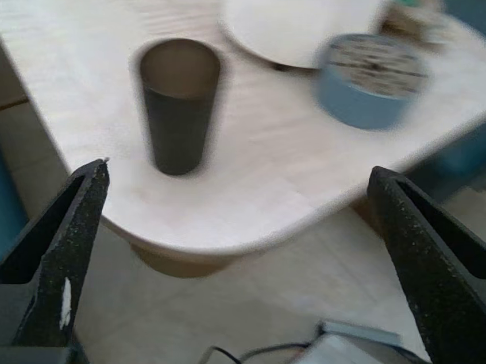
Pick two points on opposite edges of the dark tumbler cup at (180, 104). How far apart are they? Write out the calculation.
Actual size ≈ 13.0 cm
Opposite edges: (180, 39), (180, 174)
Apparent size = 174 - 39 = 135 px
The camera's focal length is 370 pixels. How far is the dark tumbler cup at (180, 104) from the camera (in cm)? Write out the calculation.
Distance = focal length * actual size / apparent size = 370 * 13.0 / 135 = 35.6 cm
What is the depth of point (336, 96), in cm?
44.9
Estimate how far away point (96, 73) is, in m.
0.50
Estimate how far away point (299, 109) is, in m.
0.48
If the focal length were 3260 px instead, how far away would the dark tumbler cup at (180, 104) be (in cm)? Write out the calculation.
Distance = focal length * actual size / apparent size = 3260 * 13.0 / 135 = 313.9 cm
